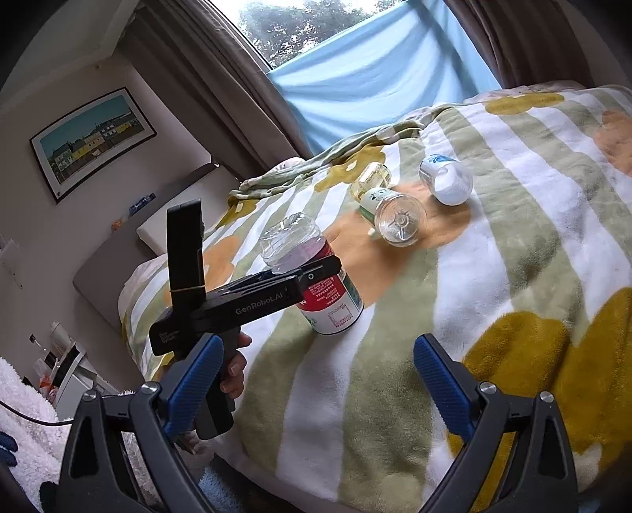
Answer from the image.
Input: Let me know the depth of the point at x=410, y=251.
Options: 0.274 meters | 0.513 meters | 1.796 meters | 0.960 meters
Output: 0.274 meters
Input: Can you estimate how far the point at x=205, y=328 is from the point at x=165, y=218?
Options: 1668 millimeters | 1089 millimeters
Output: 1089 millimeters
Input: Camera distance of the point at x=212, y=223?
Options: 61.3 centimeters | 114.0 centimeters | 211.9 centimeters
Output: 114.0 centimeters
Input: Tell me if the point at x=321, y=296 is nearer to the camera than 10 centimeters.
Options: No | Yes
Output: No
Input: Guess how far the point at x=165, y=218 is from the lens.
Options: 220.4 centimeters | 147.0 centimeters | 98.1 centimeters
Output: 98.1 centimeters
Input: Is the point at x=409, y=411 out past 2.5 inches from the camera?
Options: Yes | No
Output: Yes
